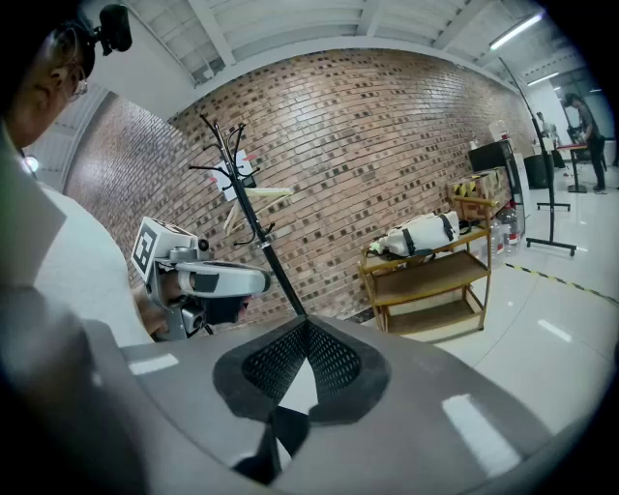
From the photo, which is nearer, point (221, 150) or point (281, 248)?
point (221, 150)

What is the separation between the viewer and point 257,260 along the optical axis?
1058 mm

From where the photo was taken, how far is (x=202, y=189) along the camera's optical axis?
0.940m

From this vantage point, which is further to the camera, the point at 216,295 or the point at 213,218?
the point at 213,218

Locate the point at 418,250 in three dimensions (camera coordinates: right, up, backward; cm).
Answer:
(44.9, -2.5, -52.0)

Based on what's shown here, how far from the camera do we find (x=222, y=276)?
13.3cm

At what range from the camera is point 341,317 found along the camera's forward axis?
1167mm

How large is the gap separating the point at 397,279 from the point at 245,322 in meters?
1.243

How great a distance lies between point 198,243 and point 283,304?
1.053 meters

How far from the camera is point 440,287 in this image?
1.848 ft

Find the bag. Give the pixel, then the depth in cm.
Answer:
(424, 235), 50.2 cm

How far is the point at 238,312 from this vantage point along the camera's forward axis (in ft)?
0.568

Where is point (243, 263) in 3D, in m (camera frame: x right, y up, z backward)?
(-0.502, -0.143, -1.056)

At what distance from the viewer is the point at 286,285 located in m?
0.757

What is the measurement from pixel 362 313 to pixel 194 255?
1.324 m

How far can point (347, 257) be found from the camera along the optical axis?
107.5 centimetres

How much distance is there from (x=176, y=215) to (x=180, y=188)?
227 millimetres

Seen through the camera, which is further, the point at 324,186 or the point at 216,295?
the point at 324,186
